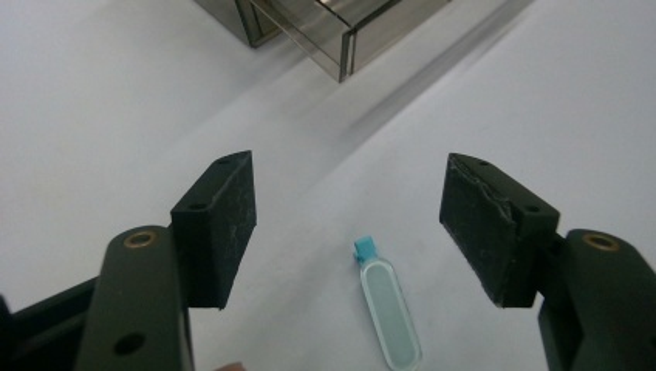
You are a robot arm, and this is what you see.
camera depth of point (x=633, y=102) ... 178 mm.
closer one (point (x=472, y=232), point (x=387, y=99)) ... Point (x=472, y=232).
measured depth of point (x=520, y=223) ... 73 mm.
distance camera to point (x=274, y=42) ... 216 mm.
distance from camera to point (x=277, y=99) ... 195 mm.
lens-to-point (x=164, y=144) distance ... 187 mm.
